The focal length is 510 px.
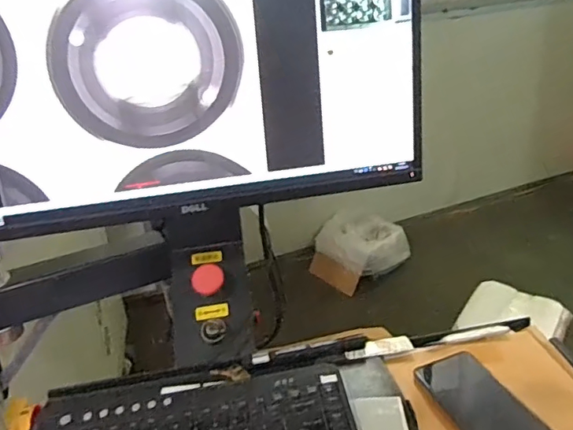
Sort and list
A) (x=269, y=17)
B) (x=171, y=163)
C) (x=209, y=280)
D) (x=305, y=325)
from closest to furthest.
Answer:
1. (x=269, y=17)
2. (x=171, y=163)
3. (x=209, y=280)
4. (x=305, y=325)

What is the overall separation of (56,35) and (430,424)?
1.753ft

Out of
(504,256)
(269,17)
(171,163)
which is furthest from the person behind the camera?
(504,256)

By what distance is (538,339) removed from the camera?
24.77 inches

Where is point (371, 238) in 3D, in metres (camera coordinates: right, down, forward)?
(0.359, 0.087, 2.134)

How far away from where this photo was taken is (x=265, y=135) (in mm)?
568

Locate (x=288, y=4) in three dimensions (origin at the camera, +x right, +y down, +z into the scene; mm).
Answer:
(2, -224, 511)

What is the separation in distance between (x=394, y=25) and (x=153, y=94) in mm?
276

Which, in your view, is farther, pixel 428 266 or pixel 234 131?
pixel 428 266

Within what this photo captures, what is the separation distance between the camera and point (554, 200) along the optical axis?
233.9 centimetres

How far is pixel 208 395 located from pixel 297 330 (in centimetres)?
146.4

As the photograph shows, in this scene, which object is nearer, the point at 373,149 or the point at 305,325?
the point at 373,149

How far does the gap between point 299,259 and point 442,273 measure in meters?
0.625

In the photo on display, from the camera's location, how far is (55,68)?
1.641 feet

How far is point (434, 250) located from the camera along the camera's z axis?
2.230 metres

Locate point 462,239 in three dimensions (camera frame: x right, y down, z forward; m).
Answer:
(0.787, 0.097, 2.273)

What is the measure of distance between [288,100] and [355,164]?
0.369ft

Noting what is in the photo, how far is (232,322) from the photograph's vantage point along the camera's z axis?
68.2 cm

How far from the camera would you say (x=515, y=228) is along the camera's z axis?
231.7 cm

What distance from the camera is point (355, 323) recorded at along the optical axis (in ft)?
6.699

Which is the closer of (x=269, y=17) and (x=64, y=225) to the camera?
(x=269, y=17)

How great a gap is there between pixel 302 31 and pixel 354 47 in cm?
6.3

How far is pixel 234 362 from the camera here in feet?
2.061
